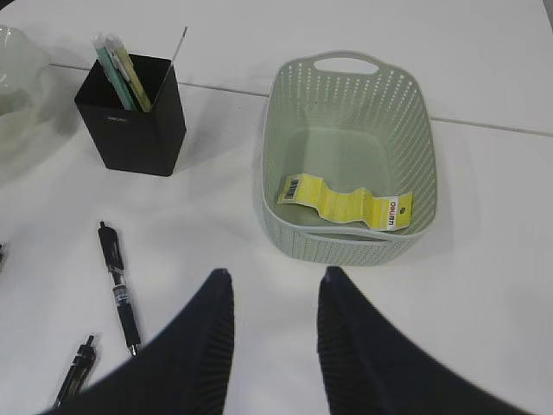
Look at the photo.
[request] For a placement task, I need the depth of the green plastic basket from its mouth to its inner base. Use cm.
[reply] 8.8
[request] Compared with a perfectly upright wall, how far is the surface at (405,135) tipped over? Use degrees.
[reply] 9
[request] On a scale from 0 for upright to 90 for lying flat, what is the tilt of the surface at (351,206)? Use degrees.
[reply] 55
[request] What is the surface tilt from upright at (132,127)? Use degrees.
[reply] 0
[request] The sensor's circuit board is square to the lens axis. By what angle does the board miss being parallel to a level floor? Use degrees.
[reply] 31
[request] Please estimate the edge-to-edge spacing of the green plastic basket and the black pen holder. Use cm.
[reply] 9.4
